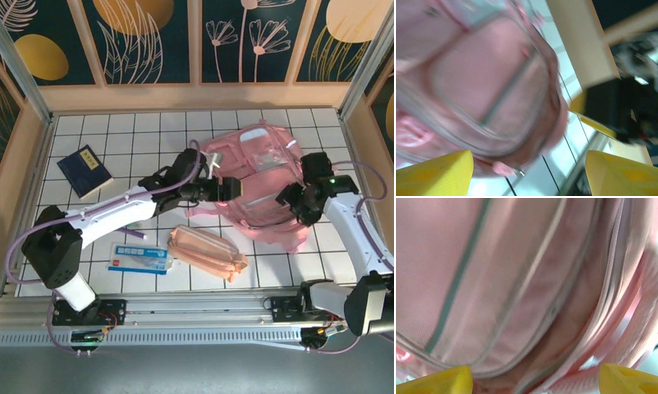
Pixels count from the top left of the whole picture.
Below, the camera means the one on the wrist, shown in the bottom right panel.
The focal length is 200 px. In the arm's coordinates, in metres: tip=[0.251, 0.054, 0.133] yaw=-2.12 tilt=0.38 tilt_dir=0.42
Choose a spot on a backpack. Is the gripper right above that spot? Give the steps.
Backpack: pixel (520, 269)
Where the gripper would land: (562, 320)
Error right in the image: about -0.029 m
Error up in the image: about 0.043 m
Image right, in the arm's axes = (cos(yaw), sin(yaw)) = (cos(-2.12), sin(-2.12)) = (-0.522, -0.853)
Image up, in the arm's axes = (-sin(yaw), cos(yaw)) = (0.853, -0.522)
Move = error right * image right + error up * image up = -0.029 * (-0.522, -0.853) + 0.043 * (0.853, -0.522) = (0.052, 0.002) m
Goal = tip + move = (0.251, 0.054) + (0.052, 0.002) = (0.303, 0.056) m
Distance to move = sqrt(0.052^2 + 0.002^2) = 0.052 m
Lined up (within 0.02 m)? 0.052 >= 0.02, so no
